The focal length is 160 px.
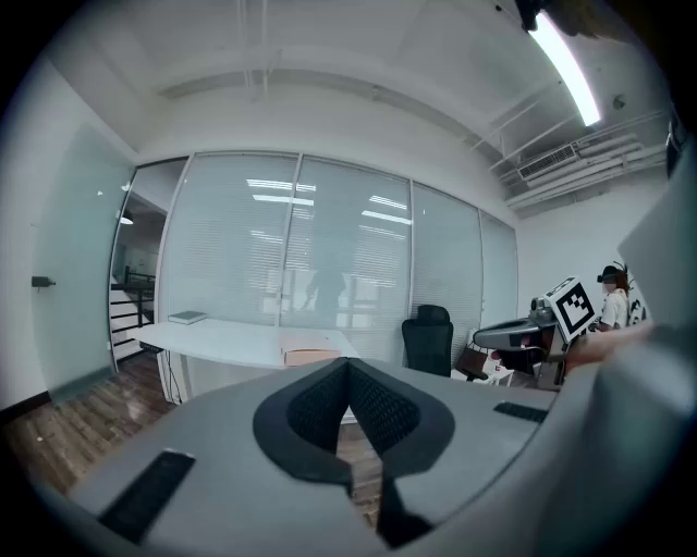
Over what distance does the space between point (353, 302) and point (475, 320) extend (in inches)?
60.31

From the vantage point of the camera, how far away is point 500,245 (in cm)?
187.6

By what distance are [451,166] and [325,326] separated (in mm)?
2463

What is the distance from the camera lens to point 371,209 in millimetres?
1415

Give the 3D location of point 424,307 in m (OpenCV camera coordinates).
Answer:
(0.652, 0.250, 1.339)

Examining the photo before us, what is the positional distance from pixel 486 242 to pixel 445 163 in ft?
3.803

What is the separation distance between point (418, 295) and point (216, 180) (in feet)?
6.983

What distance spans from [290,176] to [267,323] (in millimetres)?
1239

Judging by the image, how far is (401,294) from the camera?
1.436 metres

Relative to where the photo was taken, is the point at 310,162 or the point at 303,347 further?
the point at 310,162

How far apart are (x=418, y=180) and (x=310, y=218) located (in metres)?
1.234

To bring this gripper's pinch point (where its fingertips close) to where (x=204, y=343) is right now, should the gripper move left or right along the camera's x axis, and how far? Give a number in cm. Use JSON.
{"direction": "left", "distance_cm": 71.4}

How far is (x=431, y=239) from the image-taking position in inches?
60.78

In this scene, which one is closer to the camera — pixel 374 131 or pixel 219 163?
pixel 219 163

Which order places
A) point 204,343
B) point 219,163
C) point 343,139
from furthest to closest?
point 343,139
point 219,163
point 204,343

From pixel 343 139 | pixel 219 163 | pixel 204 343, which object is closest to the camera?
pixel 204 343

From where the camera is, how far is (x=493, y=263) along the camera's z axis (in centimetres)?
179.6

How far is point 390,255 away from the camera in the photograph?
56.26 inches

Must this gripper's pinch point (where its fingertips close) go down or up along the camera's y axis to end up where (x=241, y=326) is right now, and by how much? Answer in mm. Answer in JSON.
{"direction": "down", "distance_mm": 284}

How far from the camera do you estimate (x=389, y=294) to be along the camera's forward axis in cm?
140.7

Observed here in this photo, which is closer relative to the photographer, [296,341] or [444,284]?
[296,341]

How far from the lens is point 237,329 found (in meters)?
0.945

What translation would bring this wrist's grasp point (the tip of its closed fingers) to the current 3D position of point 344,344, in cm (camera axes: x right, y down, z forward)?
(-3.3, 34.4, 83.9)

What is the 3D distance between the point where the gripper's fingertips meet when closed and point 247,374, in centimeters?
113.8

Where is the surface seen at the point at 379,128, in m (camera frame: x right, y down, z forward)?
(0.353, -1.727, 1.487)

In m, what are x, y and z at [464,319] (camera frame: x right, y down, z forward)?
(1.301, 0.460, 1.601)

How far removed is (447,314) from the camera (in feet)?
4.358
